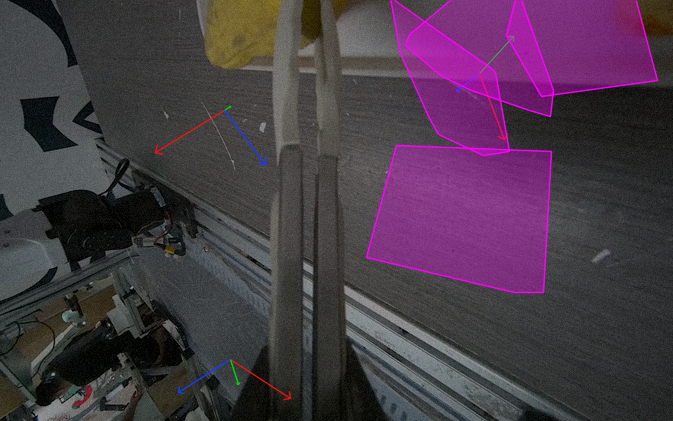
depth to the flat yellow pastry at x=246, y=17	13.0 centimetres
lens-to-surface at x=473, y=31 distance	13.2 centimetres
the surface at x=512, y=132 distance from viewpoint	14.0 centimetres
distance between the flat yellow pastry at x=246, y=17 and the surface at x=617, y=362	25.3 centimetres
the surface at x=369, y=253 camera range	21.9 centimetres
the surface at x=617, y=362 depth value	15.4 centimetres
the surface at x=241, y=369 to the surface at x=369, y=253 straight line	43.0 centimetres
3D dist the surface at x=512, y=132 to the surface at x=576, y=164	2.9 centimetres
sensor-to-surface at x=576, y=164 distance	13.3 centimetres
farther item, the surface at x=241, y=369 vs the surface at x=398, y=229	the surface at x=241, y=369
